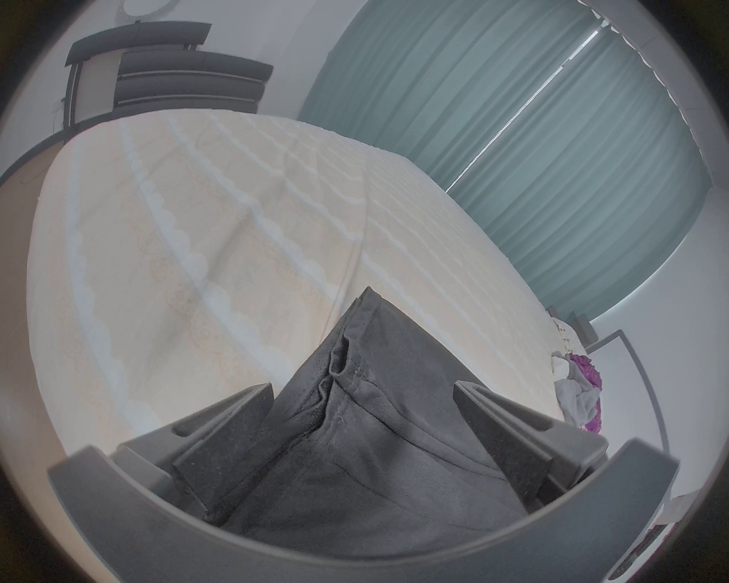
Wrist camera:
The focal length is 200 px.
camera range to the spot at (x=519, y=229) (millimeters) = 1179
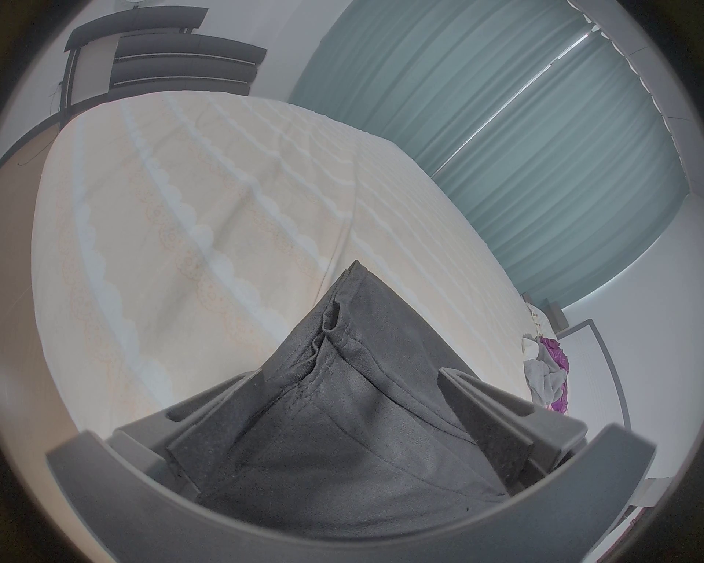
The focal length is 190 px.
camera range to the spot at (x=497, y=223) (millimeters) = 1216
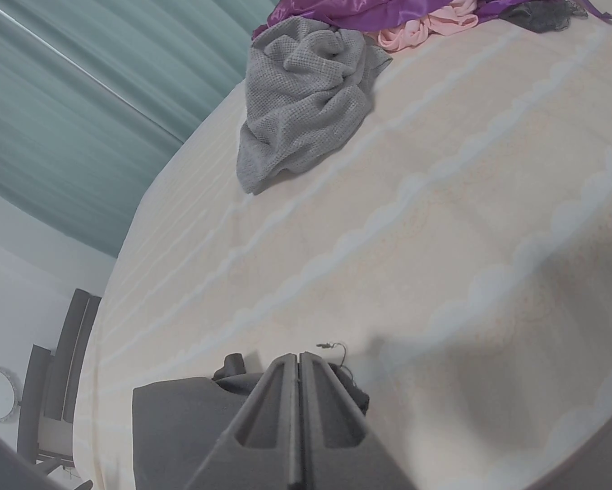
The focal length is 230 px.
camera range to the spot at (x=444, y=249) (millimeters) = 119
